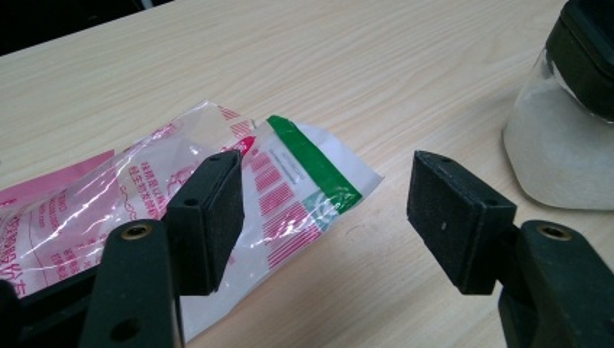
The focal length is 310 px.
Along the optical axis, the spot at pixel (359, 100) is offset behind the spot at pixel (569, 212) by 0.077 m.
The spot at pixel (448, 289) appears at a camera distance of 0.155 m.
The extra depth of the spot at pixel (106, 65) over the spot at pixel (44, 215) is 0.173 m.
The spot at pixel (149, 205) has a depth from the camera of 0.160 m.
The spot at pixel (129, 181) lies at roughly 0.158 m from the camera.
